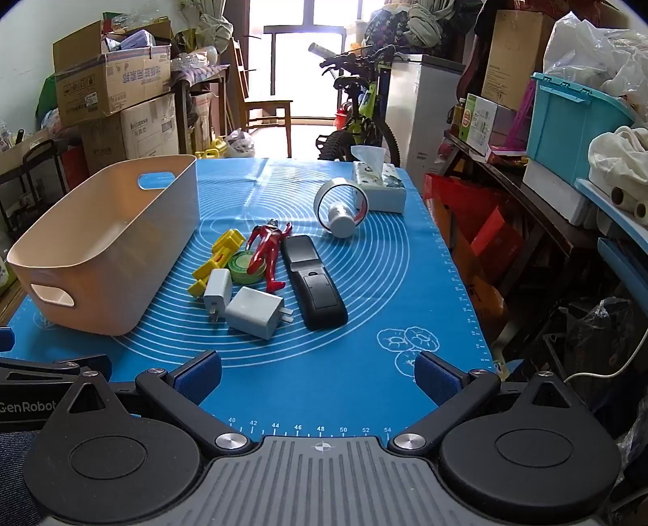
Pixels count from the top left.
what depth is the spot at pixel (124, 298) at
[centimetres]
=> 27.1 centimetres
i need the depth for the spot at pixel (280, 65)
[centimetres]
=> 253.3 centimetres
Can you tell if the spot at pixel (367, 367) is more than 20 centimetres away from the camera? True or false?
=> true
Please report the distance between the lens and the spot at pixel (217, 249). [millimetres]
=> 383 millimetres
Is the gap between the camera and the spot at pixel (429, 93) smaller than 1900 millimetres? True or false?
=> true
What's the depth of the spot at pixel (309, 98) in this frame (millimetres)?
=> 2830 millimetres
